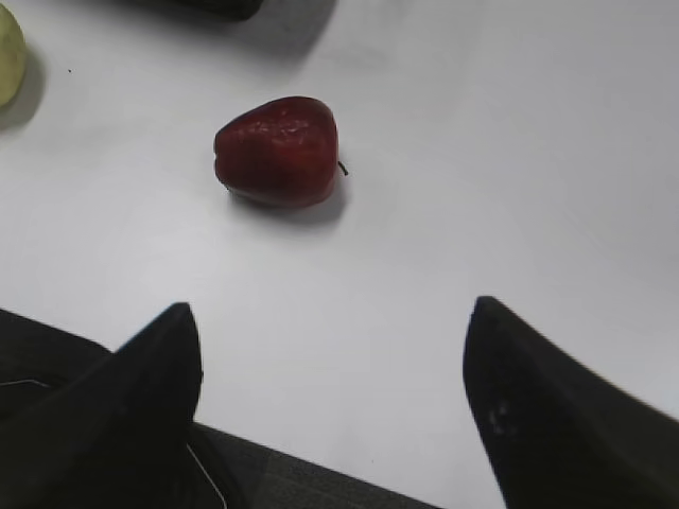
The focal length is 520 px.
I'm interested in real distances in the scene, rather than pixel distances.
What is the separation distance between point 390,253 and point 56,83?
26.7 cm

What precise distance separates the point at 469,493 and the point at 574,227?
0.198m

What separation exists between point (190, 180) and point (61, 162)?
86 mm

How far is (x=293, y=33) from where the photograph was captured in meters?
0.410

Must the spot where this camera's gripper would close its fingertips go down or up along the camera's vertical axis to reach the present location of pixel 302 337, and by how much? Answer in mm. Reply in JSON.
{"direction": "down", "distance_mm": 41}

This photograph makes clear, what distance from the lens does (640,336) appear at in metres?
0.362

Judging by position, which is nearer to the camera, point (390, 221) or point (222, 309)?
point (222, 309)

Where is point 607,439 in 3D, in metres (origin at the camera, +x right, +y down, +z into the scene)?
(0.034, 0.026, 0.068)

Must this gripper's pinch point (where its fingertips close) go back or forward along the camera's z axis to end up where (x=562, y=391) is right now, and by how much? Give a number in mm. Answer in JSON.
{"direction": "back", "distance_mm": 41}

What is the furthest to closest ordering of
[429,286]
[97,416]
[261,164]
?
[429,286]
[261,164]
[97,416]

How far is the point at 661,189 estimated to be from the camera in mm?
401

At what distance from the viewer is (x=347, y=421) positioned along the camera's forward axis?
321mm

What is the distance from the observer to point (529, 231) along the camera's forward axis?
1.238 feet

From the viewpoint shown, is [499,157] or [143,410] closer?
[143,410]

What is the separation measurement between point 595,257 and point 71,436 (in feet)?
1.235

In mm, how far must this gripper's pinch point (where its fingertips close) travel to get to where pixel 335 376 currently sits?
218

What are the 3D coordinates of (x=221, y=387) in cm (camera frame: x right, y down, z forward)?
(-7.4, 9.3, 31.9)

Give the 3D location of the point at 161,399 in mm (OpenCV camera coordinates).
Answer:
(-33, 31, 97)

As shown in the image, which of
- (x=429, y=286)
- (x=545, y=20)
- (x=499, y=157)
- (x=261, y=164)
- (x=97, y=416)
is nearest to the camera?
(x=97, y=416)

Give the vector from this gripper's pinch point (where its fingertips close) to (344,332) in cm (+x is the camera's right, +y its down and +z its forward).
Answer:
(0.3, 3.8, 21.8)

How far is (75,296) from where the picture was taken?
12.91 inches

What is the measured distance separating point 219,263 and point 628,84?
35.7 centimetres

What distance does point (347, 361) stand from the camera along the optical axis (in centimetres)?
33.3

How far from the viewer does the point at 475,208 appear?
1.242ft

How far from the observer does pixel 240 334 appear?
0.331 m

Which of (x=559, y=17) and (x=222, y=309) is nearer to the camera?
(x=222, y=309)

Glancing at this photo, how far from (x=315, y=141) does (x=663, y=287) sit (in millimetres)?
271
